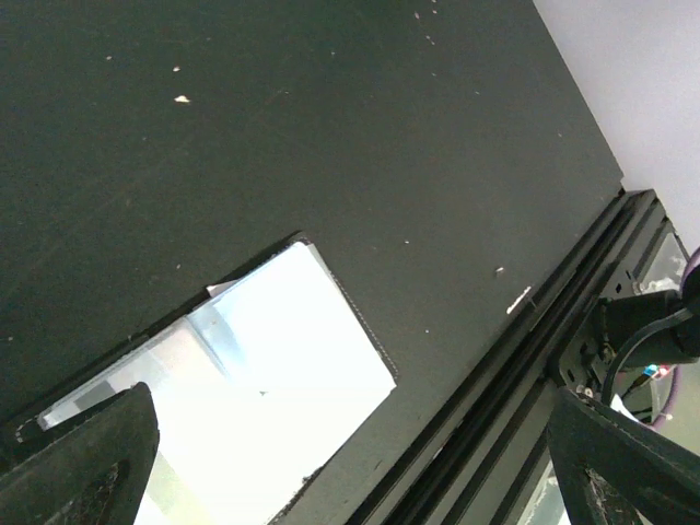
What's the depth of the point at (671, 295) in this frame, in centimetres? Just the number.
35

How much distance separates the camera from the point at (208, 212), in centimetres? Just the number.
21

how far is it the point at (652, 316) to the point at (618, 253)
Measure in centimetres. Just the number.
15

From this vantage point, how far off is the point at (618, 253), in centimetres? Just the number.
47

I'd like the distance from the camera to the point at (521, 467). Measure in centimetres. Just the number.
29

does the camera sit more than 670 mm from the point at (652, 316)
No

